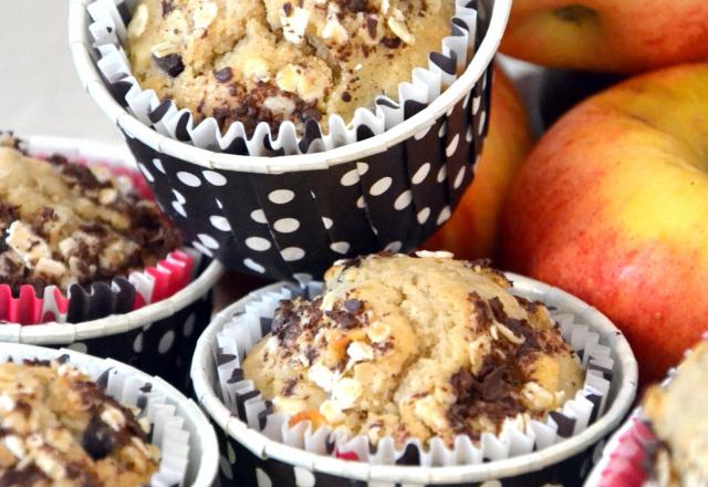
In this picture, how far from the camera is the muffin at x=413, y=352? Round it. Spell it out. Twenty-five centimetres
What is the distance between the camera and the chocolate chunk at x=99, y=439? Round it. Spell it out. Twenty-four centimetres
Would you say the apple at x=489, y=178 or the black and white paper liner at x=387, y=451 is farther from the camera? The apple
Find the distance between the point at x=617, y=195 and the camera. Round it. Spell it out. Twenty-nine centimetres
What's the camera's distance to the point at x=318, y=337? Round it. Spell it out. Twenty-six centimetres
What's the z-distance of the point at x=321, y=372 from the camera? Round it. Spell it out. Twenty-five centimetres
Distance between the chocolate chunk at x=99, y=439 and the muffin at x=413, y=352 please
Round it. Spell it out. Five centimetres
